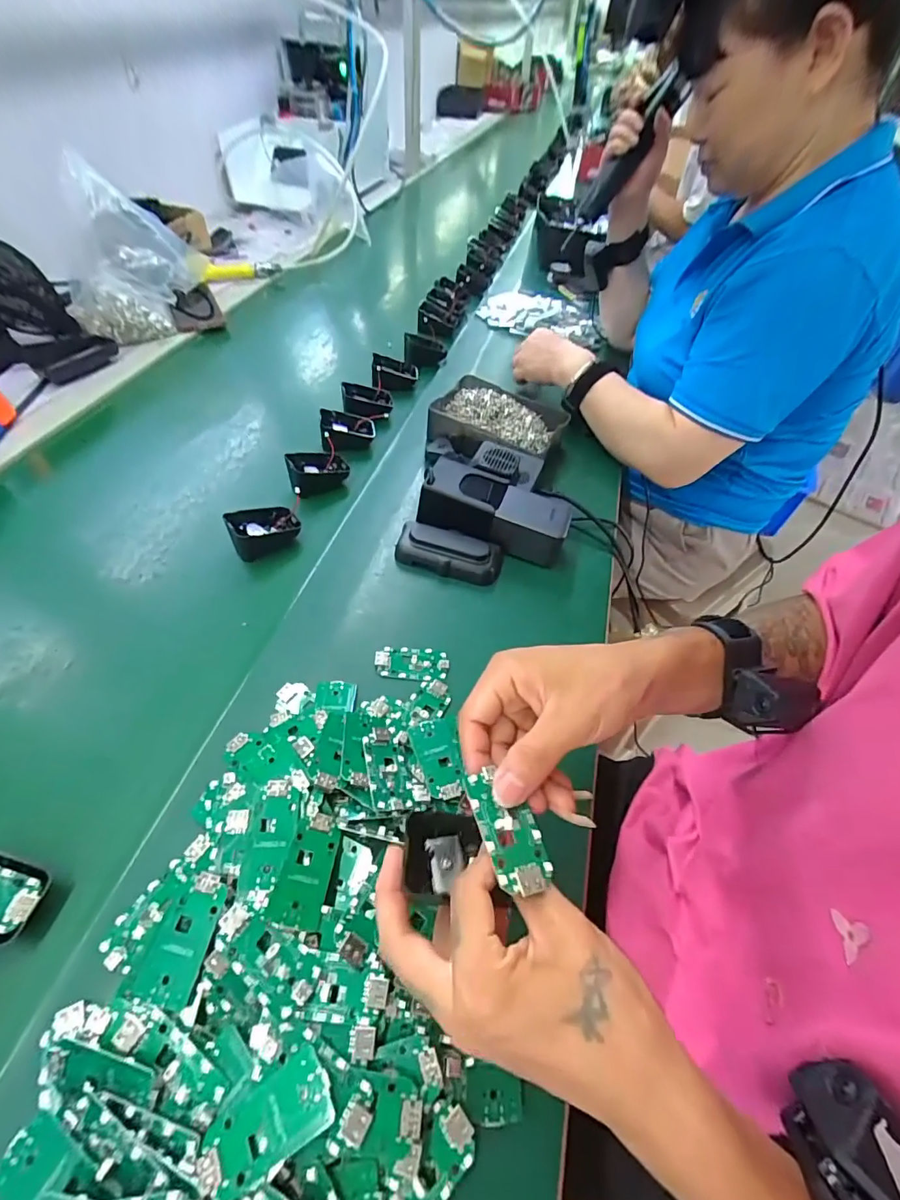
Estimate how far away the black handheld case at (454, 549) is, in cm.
50.5
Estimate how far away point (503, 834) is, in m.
0.249
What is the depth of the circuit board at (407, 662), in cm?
43.4
